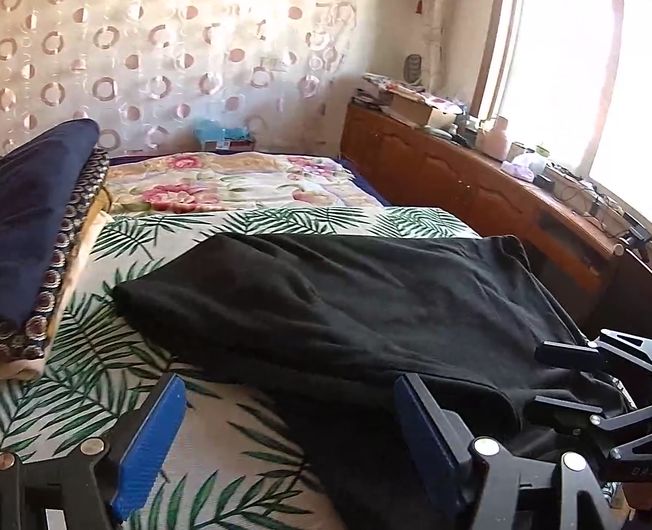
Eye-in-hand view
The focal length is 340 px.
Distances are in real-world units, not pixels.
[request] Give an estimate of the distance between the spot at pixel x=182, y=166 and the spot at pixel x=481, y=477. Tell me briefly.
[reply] It's about 1.33 metres.
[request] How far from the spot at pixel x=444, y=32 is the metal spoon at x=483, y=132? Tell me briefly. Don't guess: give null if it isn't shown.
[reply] null
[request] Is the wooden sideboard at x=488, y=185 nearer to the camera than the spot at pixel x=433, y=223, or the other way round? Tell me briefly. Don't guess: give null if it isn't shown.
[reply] It looks like the spot at pixel x=433, y=223 is nearer.
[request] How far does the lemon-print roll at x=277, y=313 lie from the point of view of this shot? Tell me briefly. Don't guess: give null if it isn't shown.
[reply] null
